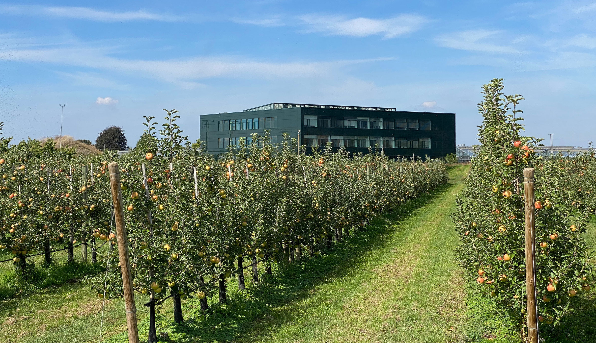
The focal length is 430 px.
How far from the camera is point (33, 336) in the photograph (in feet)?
26.6

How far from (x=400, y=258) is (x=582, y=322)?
597cm

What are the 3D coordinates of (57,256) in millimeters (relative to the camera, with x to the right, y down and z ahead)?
(-8075, 2865, 14555)

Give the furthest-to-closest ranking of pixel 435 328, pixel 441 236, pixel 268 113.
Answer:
pixel 268 113 → pixel 441 236 → pixel 435 328

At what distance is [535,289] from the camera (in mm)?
5474

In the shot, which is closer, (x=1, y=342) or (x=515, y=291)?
(x=515, y=291)

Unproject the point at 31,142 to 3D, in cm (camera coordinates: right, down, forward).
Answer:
(-1796, -196, 2922)

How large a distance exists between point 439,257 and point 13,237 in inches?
462

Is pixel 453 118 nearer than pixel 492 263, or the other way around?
pixel 492 263

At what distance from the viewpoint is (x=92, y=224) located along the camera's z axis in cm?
764

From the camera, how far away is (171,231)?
23.8 ft

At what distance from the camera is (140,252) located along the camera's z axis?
6.91 m

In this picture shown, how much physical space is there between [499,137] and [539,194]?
944 mm

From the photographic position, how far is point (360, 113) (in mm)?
68450

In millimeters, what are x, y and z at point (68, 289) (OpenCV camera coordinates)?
(-5955, 3061, 11217)

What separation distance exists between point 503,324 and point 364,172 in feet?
49.2

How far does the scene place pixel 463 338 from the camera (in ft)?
22.3

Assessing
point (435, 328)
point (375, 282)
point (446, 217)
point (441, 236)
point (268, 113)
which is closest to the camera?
point (435, 328)

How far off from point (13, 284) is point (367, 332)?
30.7 feet

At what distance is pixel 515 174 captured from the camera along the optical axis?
5.87 m

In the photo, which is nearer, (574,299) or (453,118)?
(574,299)

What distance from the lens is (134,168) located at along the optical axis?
8164 millimetres

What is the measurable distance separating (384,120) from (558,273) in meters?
66.2
